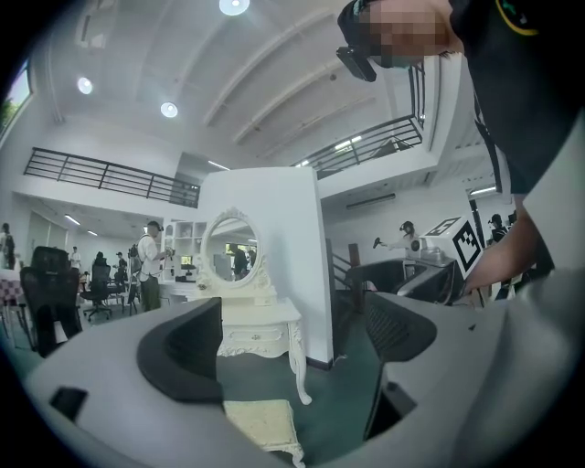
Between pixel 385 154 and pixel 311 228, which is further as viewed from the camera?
pixel 385 154

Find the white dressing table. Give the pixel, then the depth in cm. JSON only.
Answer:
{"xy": [260, 324], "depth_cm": 70.9}

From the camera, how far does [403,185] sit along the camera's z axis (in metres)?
2.471

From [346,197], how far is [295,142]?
348.1 cm

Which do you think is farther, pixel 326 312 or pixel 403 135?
pixel 403 135

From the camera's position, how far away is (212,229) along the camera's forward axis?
114.4cm

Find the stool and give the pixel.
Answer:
[260,425]

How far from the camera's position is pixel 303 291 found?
49.92 inches

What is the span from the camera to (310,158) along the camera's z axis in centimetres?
352.9

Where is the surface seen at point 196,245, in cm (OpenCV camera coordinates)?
(-188.0, 28.1, 234.6)

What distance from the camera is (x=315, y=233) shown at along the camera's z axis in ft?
4.213

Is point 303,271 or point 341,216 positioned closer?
point 303,271

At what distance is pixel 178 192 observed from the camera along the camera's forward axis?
3.283 meters

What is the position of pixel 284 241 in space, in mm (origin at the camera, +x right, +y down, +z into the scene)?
(-99, 116, 1471)

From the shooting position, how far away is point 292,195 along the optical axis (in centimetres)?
148.9

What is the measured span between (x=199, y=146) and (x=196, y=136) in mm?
387

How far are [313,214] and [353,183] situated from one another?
5.692 ft

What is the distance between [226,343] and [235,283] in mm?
503

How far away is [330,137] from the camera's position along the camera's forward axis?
4.151 metres

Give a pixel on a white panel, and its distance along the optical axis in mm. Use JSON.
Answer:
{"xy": [274, 229], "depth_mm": 1577}
